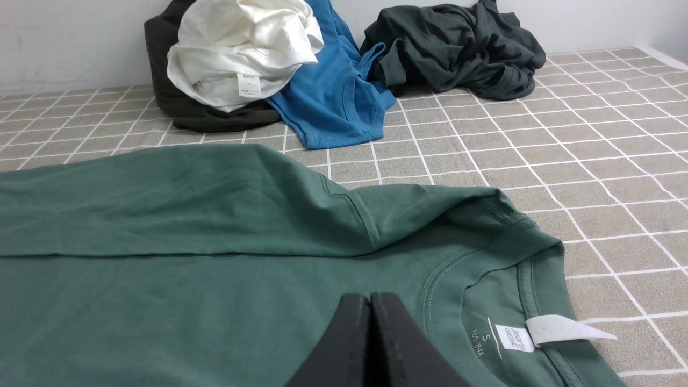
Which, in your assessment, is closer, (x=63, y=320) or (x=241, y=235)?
(x=63, y=320)

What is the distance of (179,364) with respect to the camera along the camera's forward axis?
29.9cm

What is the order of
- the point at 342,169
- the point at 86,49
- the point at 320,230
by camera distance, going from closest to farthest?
the point at 320,230 < the point at 342,169 < the point at 86,49

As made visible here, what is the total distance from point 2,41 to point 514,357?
0.800 metres

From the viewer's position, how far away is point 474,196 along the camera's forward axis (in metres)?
0.364

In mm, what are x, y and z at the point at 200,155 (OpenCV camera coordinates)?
(-145, -44, 461)

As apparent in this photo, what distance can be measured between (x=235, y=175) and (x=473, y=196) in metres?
0.206

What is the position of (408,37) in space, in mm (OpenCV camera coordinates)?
(67, -204, 606)

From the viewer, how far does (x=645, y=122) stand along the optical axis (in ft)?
1.779

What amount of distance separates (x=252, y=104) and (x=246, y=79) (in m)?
0.036

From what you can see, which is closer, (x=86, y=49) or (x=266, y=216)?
(x=266, y=216)

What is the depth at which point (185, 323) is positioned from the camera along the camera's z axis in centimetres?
32.8

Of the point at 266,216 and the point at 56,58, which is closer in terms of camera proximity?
the point at 266,216

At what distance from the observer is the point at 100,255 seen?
15.35 inches

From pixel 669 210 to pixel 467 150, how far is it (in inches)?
7.39

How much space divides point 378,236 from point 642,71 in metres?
0.528

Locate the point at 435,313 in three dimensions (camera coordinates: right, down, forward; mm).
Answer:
(53, 73, 323)

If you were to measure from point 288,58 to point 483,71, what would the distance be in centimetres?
25.1

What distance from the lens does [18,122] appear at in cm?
63.9

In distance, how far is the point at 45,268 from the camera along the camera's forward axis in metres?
0.379

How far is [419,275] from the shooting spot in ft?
1.158

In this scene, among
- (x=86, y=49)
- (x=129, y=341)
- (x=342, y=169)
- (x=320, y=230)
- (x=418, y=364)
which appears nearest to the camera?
(x=418, y=364)

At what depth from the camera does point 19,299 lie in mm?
352
